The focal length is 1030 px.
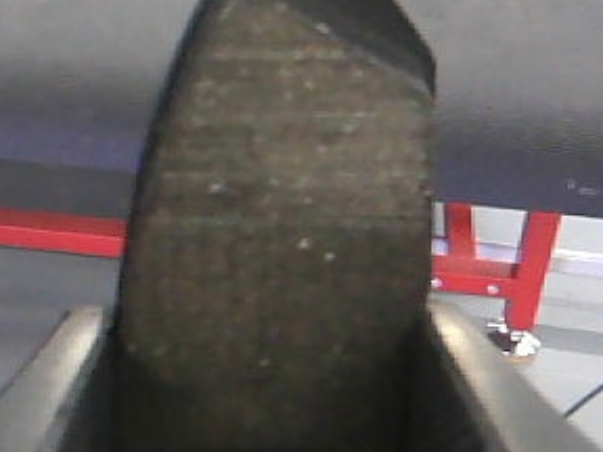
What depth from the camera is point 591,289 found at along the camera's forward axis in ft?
5.548

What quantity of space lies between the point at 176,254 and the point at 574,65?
1.973ft

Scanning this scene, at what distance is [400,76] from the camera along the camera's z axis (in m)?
0.115

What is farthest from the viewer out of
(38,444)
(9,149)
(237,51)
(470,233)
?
(470,233)

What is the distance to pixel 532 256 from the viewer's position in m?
1.537

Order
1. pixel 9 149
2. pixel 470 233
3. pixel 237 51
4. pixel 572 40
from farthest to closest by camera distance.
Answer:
pixel 470 233, pixel 572 40, pixel 9 149, pixel 237 51

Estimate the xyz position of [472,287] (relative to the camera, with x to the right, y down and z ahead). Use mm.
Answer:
(254, 91, 1574)

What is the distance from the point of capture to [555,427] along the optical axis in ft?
0.303

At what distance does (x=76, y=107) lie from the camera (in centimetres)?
62.0

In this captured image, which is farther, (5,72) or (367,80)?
(5,72)

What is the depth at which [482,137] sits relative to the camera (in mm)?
636

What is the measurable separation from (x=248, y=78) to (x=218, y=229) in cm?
1.7

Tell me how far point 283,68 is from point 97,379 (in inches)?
1.51

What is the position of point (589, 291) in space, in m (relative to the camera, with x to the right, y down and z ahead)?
(0.455, 0.102, 1.686)

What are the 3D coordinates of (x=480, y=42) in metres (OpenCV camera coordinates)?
(0.120, -0.123, 0.691)

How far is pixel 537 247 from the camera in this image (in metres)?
1.531

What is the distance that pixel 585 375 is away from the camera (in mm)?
1536

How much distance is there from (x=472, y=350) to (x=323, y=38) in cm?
3.7

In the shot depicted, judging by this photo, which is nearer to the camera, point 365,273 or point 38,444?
point 38,444

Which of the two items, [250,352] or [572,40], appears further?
[572,40]

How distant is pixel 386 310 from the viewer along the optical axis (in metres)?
0.115

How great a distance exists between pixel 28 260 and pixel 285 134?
1595mm
